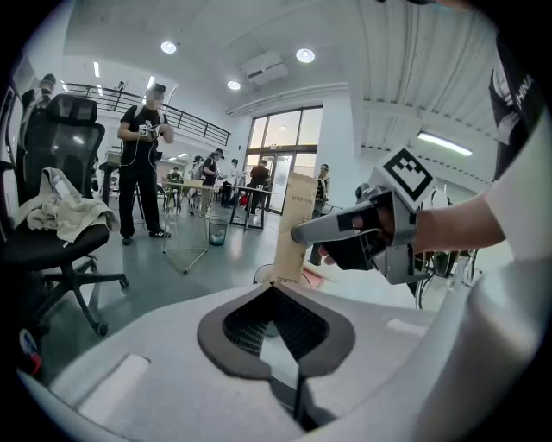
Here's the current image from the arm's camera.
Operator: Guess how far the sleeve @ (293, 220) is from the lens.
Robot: About 0.17 m
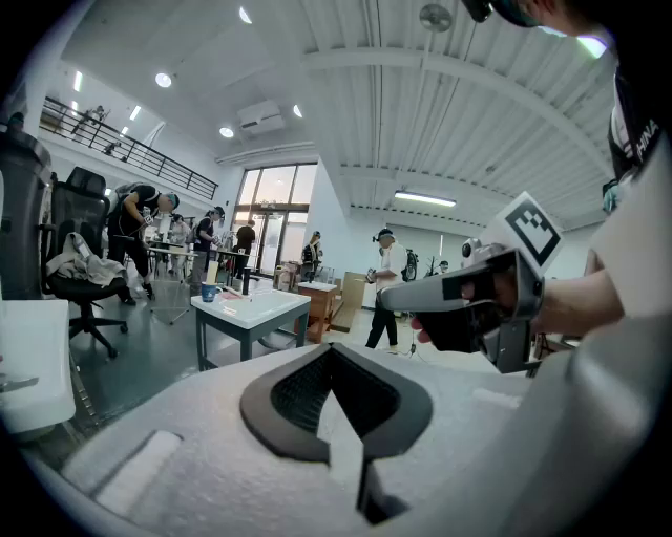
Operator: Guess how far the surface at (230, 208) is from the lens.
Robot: About 5.54 m
